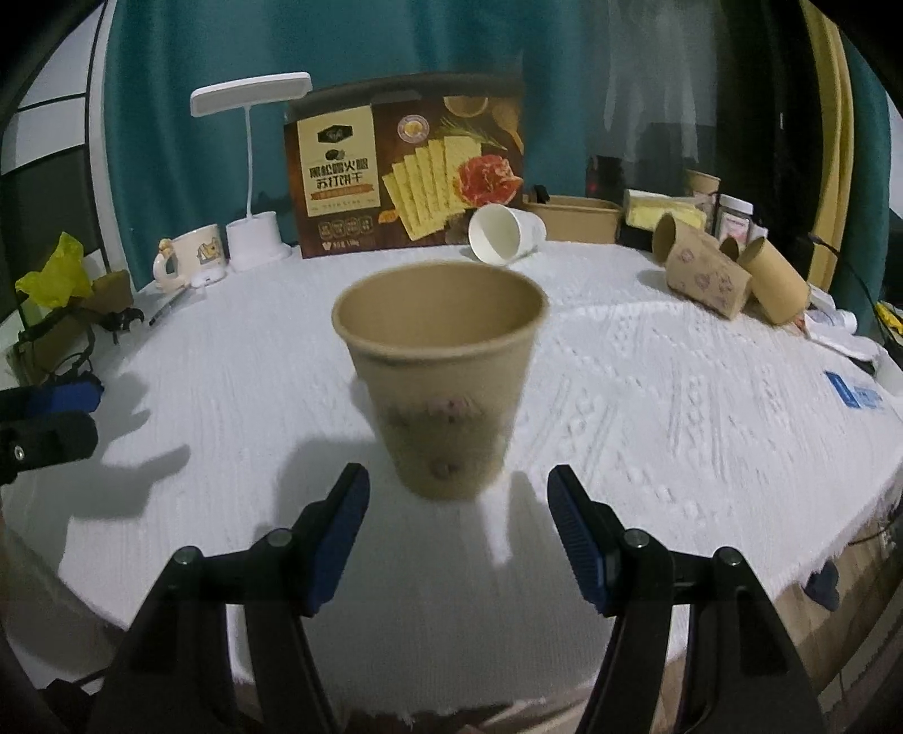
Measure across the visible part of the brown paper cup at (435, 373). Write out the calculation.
Real size ≈ 5.8 cm
Endpoints: (348, 349), (520, 398)
Size in the image = √((520 - 348)² + (398 - 349)²) = 179 px
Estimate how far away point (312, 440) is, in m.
0.176
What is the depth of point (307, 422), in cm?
18.7
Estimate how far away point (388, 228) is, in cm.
44.7
